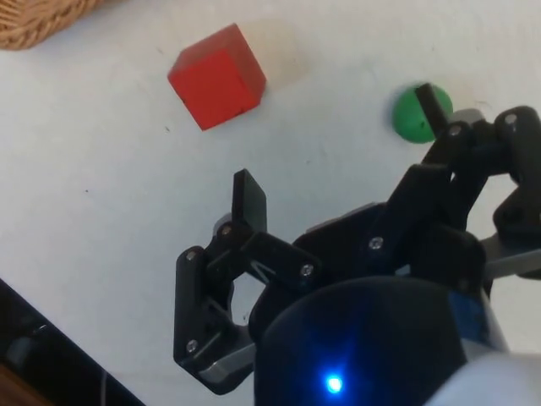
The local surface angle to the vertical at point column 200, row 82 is 90 deg.
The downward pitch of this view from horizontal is 52 deg.
